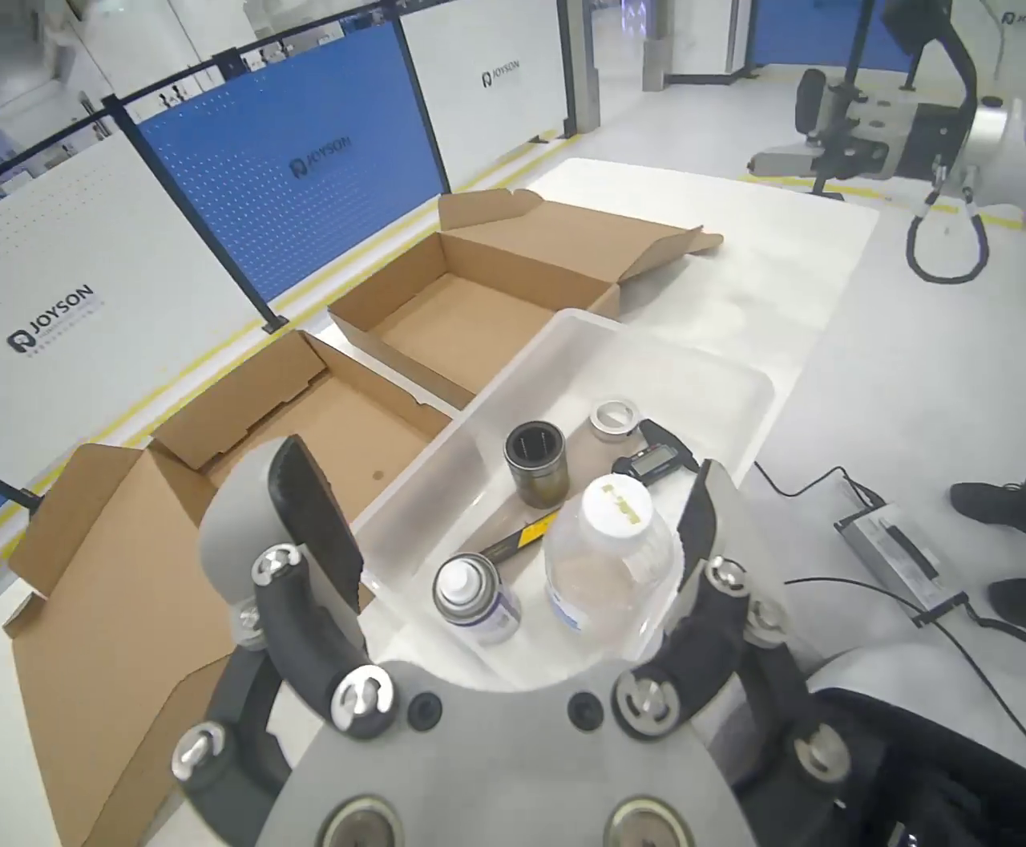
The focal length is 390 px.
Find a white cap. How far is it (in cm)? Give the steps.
Position in the image: (458, 577)
Edge pixels: (443, 566), (474, 597)
Size in the image = √((474 - 443)² + (597 - 566)²) = 44 px
Physical size ≈ 2.5 cm
Depth = focal length × physical size / size in the image = 390 × 2.5 / 44 = 22.2 cm
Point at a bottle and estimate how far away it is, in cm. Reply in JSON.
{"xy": [607, 545], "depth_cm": 15.7}
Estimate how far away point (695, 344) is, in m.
0.447
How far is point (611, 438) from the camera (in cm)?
38.1
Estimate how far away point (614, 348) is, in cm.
36.4
